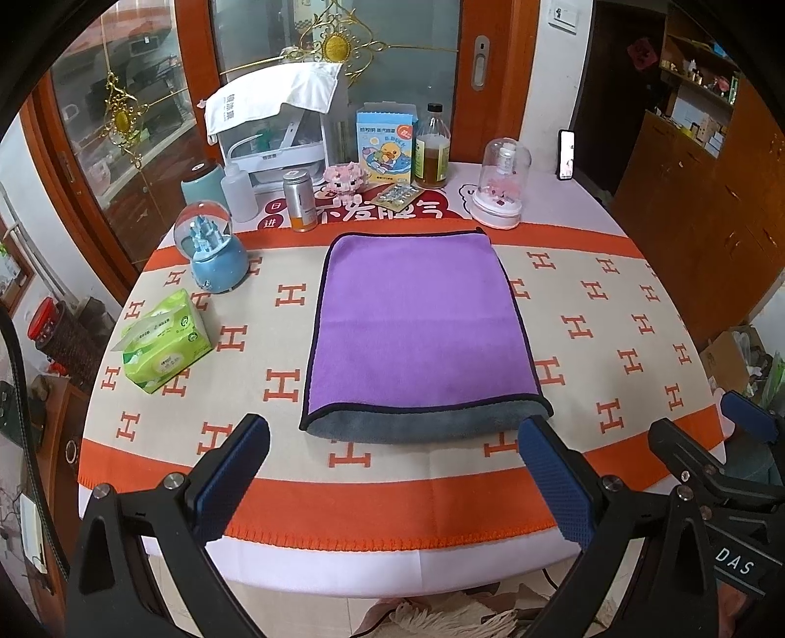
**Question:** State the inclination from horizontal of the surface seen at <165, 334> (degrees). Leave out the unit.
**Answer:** 10

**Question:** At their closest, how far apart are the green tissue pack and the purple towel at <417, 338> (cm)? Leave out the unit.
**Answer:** 15

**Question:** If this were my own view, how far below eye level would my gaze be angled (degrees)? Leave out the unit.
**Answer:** 53

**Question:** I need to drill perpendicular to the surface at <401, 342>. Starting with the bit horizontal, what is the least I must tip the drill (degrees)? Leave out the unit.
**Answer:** 89

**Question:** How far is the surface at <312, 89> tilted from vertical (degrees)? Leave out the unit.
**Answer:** 35

